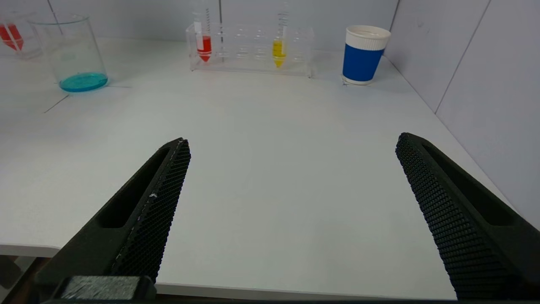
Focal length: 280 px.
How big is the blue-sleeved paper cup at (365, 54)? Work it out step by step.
True span ≈ 11.0 cm
Edge pixels: (363, 84), (369, 25)
Span in the image = √((369 − 363)² + (84 − 25)²) = 59 px
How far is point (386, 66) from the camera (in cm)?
60.2
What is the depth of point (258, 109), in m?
0.421
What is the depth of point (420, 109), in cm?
44.7
